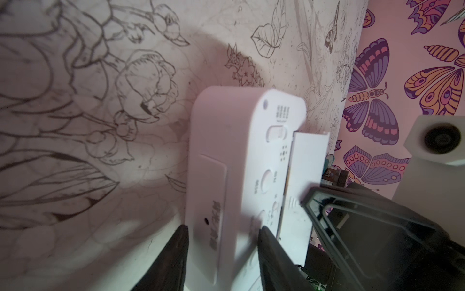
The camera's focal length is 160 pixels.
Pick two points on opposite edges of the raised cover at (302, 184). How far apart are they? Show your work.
Real size ≈ 7.6 cm
Opposite edges: (290, 258), (311, 133)
Size in the image = √((311 - 290)² + (258 - 133)²) = 127 px
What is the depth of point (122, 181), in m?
0.079
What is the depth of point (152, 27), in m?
0.077
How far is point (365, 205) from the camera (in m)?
0.111
